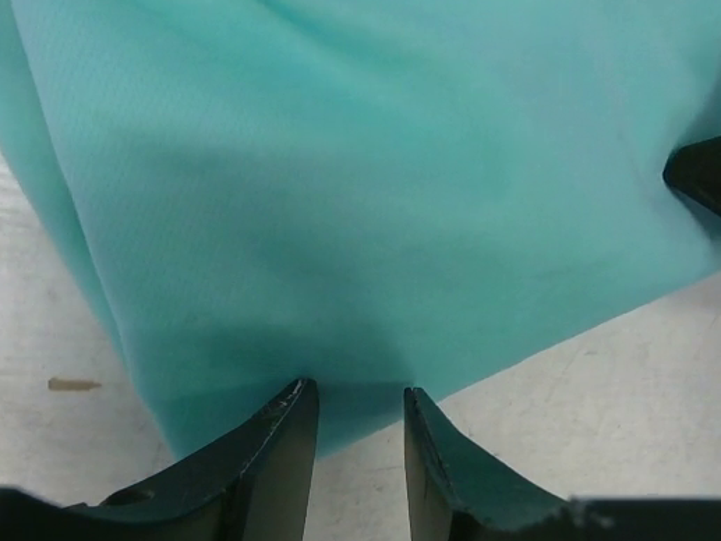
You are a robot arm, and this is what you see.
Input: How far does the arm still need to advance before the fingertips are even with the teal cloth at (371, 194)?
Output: Approx. 0.055 m
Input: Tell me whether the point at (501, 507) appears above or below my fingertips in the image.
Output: Below
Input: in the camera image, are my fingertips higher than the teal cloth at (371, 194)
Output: No
